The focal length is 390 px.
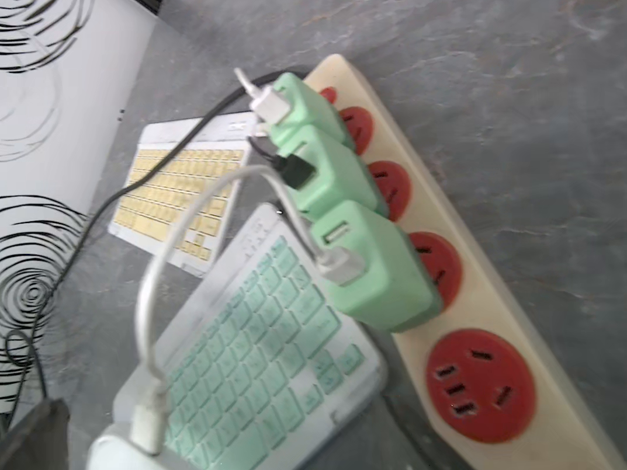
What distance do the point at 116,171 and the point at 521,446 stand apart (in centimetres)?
54.3

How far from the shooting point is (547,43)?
22.0 cm

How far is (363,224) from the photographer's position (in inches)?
6.36

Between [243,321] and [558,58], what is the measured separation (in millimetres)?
228

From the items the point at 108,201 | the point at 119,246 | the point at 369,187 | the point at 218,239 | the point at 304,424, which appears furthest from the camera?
the point at 108,201

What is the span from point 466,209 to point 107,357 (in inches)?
14.83

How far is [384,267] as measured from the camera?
0.152 m

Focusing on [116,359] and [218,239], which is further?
[116,359]

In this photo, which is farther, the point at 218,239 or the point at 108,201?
the point at 108,201

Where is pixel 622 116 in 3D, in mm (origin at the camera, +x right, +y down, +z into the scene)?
(124, -48, 195)

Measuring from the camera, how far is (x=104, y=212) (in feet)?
1.696

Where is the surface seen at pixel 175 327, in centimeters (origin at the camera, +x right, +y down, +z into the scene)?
(-12.3, 7.6, 33.6)

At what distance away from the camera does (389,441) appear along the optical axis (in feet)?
0.335

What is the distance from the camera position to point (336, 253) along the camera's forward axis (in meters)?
0.147

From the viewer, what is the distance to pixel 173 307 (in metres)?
0.352

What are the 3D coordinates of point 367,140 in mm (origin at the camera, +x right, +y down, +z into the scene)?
(28, -51, 231)

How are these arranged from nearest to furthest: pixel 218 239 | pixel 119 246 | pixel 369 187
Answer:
pixel 369 187, pixel 218 239, pixel 119 246

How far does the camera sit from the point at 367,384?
0.222m

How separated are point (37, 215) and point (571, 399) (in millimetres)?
680

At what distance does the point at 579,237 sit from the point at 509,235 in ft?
0.080

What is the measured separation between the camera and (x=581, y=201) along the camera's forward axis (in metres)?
0.195

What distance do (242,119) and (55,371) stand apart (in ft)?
1.334
